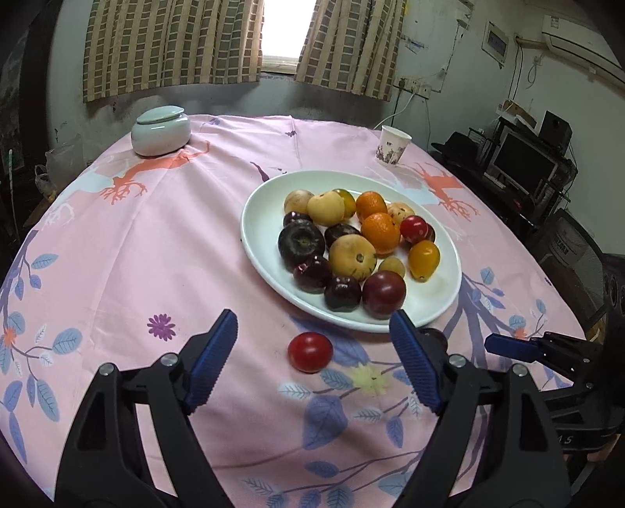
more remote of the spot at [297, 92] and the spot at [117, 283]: the spot at [297, 92]
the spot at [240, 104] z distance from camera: 38 inches
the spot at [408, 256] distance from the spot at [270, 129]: 19 inches
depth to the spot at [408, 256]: 10 inches
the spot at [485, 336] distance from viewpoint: 8 inches
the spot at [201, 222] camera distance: 10 inches
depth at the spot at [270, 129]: 21 inches
